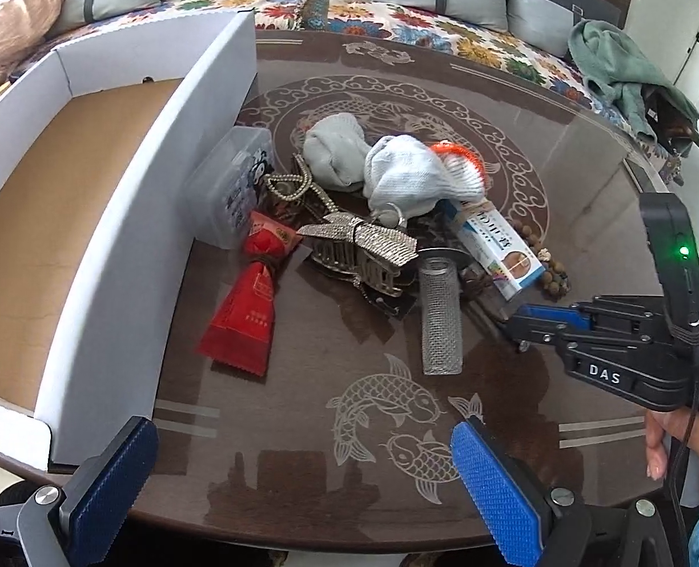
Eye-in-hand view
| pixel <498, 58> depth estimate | 31.3 inches |
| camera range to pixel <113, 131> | 12.8 inches |
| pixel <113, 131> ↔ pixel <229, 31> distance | 7.3 inches |
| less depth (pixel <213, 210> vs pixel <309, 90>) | pixel <213, 210> |
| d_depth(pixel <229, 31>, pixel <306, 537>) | 4.3 inches |
